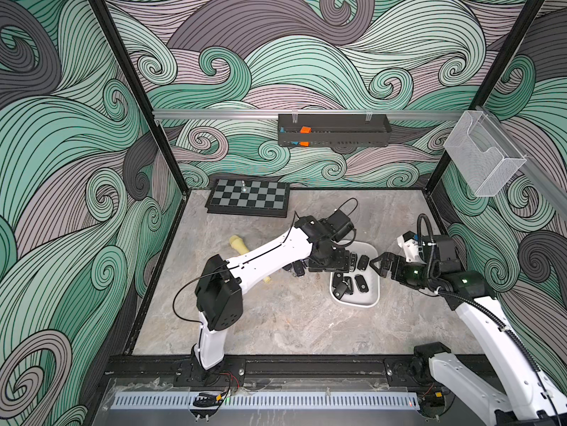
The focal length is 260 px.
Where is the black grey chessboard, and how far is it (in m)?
(246, 197), 1.154 m
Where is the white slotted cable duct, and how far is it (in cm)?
(412, 400), 71.1 cm
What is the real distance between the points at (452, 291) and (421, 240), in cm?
13.1
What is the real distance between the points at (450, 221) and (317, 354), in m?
0.800
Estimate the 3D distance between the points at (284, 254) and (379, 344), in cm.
51.9
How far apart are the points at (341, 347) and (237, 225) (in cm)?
61.5
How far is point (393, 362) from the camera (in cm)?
76.2
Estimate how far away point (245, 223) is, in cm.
111.1
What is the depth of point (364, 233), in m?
1.080
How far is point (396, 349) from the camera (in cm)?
79.4
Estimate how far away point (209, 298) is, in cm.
49.9
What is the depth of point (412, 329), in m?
0.831
